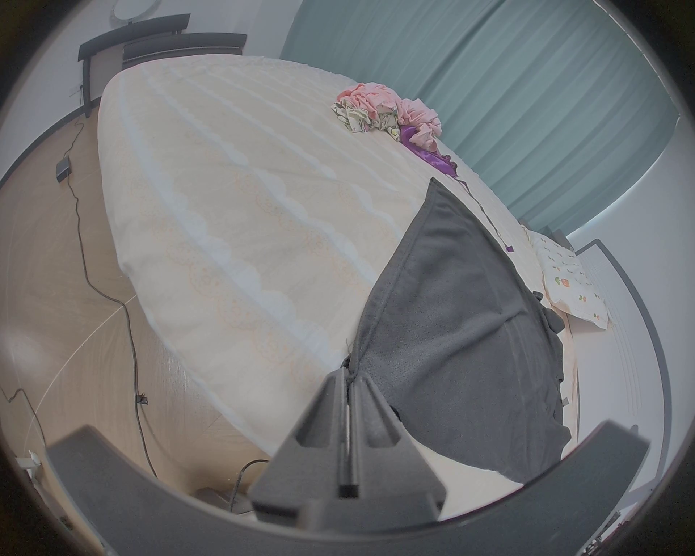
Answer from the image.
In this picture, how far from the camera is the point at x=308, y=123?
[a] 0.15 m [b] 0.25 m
[b] 0.25 m

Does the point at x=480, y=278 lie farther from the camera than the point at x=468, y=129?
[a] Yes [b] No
[b] No

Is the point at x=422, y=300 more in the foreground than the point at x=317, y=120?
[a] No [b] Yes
[b] Yes

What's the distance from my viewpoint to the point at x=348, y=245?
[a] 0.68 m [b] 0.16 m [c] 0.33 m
[b] 0.16 m

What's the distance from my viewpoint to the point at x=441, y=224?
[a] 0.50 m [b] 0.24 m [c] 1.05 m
[b] 0.24 m

